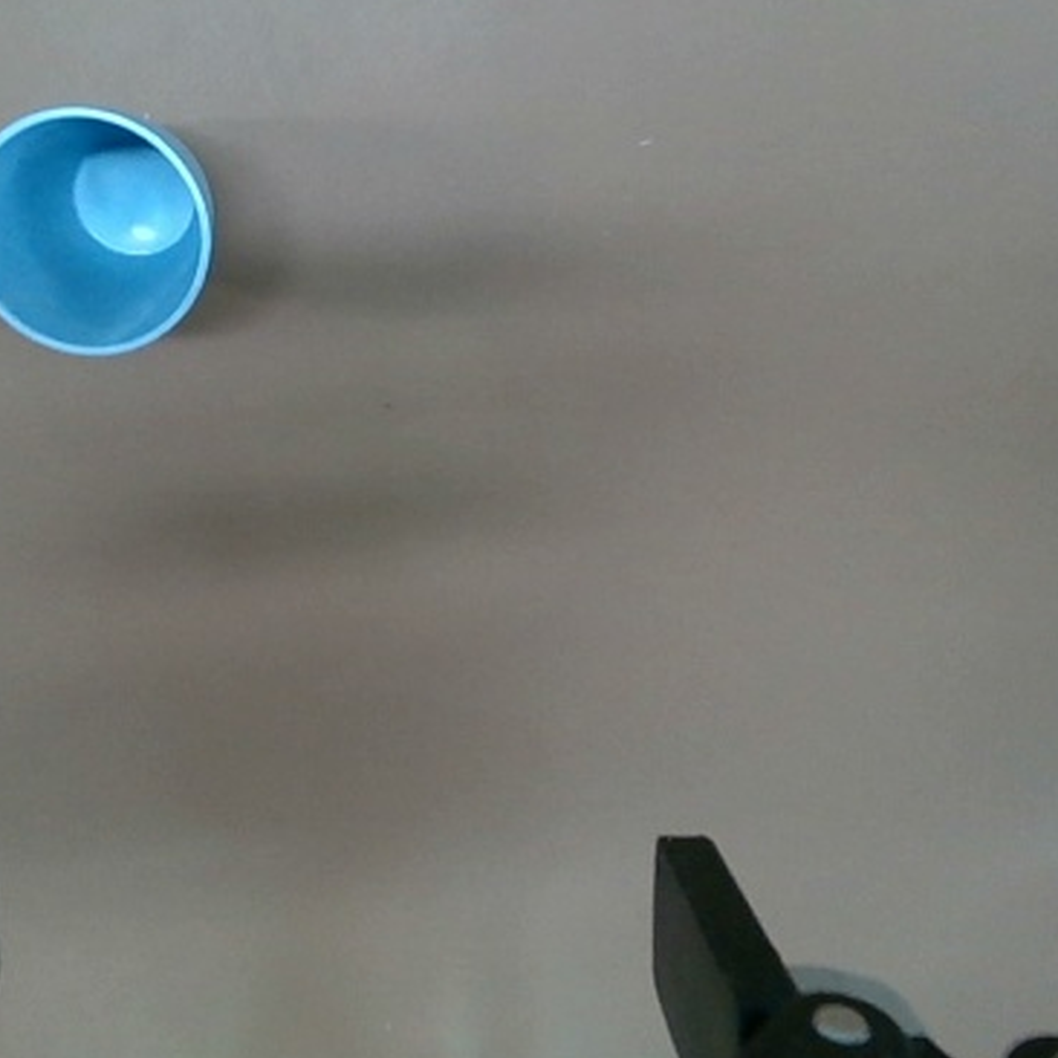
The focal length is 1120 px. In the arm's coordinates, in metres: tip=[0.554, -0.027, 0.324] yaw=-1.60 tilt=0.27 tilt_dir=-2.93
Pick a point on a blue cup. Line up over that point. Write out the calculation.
Blue cup: pixel (85, 200)
Going straight down, the gripper lands at: (320, 316)
Offset right in the picture ≈ -0.092 m
Offset up in the picture ≈ 0.051 m
Picture right, in the arm's axes = (cos(yaw), sin(yaw)) = (cos(-1.60), sin(-1.60)) = (-0.029, -1.000)
Picture up, in the arm's axes = (-sin(yaw), cos(yaw)) = (1.000, -0.029)
Move = offset right · picture right + offset up · picture up = -0.092 · (-0.029, -1.000) + 0.051 · (1.000, -0.029) = (0.054, 0.091) m
New position = tip + move = (0.554, -0.027) + (0.054, 0.091) = (0.608, 0.064) m
Length of the move = √(0.054² + 0.091²) = 0.106 m
Lined up before the move (within 0.02 m)? 0.106 ≥ 0.02, so no
